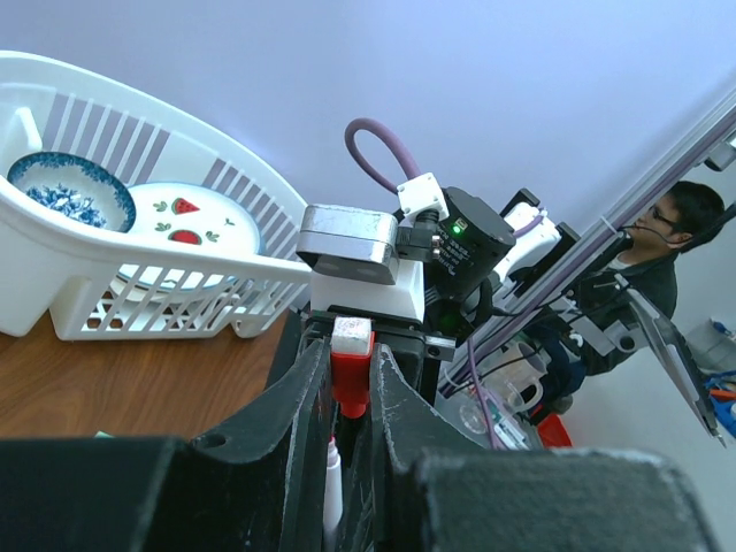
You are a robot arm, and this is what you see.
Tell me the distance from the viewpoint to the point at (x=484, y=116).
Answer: ~0.660 meters
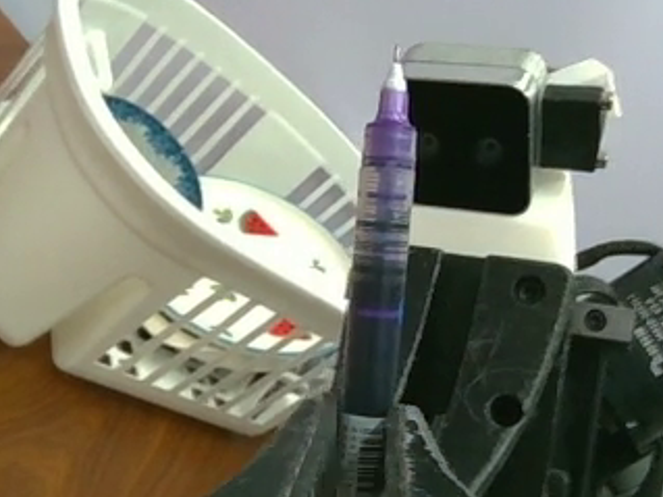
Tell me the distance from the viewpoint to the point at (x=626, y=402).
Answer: ~0.268 meters
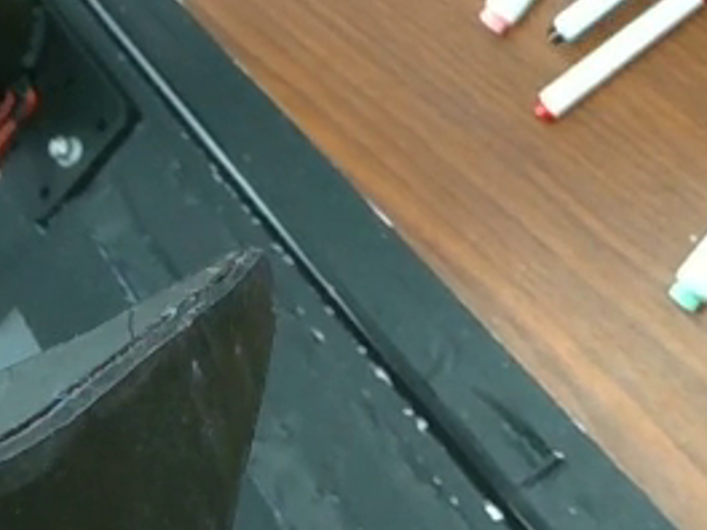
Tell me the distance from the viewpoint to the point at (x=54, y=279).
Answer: ~0.495 meters
